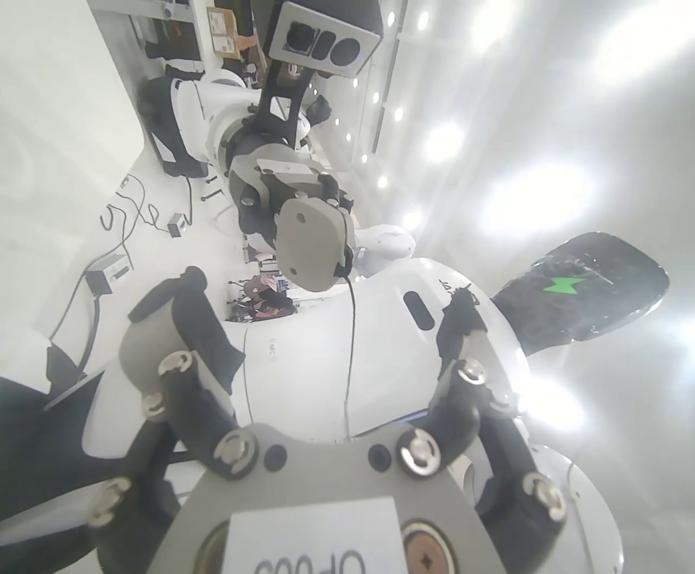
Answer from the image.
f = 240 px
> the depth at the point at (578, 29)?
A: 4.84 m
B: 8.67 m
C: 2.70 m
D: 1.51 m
C
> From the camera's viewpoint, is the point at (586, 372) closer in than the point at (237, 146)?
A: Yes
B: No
B
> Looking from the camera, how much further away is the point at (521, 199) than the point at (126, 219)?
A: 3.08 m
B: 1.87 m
B
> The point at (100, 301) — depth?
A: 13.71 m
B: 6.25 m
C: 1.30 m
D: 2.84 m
C
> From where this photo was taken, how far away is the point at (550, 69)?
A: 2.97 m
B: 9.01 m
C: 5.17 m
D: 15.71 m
A
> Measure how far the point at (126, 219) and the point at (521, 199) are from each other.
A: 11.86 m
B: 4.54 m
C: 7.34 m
B
